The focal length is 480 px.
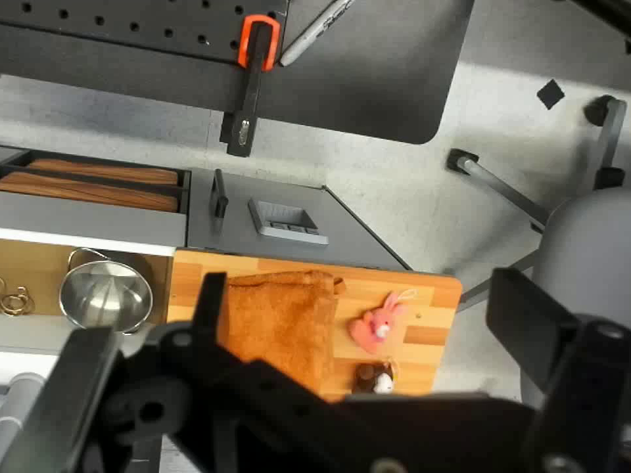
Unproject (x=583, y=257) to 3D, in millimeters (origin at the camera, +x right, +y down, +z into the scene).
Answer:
(422, 33, 797)

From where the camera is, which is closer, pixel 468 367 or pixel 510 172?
pixel 510 172

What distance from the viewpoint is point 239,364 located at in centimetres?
9.7

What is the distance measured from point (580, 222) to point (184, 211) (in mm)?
619

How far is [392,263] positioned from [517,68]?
749 millimetres

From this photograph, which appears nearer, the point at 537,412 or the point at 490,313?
the point at 537,412

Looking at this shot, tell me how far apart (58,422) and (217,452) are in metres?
0.031

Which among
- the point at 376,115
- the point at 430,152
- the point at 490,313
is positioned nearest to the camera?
the point at 490,313

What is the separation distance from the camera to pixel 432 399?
0.322 ft

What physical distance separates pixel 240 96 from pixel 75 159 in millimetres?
735

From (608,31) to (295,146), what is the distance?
2.606ft

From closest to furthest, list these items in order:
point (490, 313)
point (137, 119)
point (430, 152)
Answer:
point (490, 313) → point (137, 119) → point (430, 152)

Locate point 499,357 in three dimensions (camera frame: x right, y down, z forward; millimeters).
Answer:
(541, 358, 1466)

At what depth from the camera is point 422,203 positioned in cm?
126.4

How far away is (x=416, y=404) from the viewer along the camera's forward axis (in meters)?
0.096

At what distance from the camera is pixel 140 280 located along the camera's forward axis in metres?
0.638

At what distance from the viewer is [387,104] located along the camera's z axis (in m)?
0.433

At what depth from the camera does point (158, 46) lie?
1.206 feet

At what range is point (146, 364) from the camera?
0.109 m

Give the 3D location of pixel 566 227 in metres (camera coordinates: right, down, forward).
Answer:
(0.394, -0.014, 0.791)

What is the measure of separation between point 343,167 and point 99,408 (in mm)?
1123

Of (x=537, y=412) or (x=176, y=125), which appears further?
(x=176, y=125)

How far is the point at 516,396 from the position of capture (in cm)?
152.7
